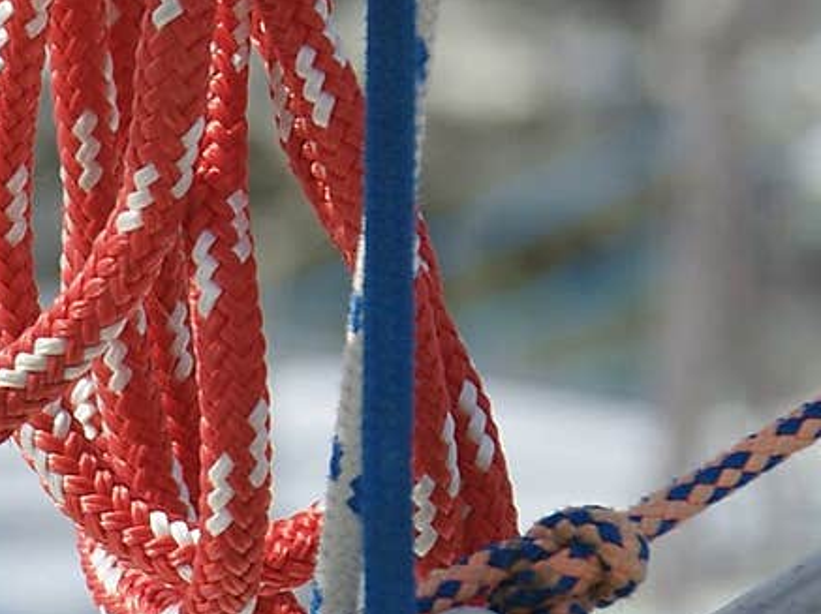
What distance is the rope loop near (x=551, y=577) from the camera at?
A) 0.76 m
B) 0.41 m
C) 1.40 m
D) 0.22 m

C

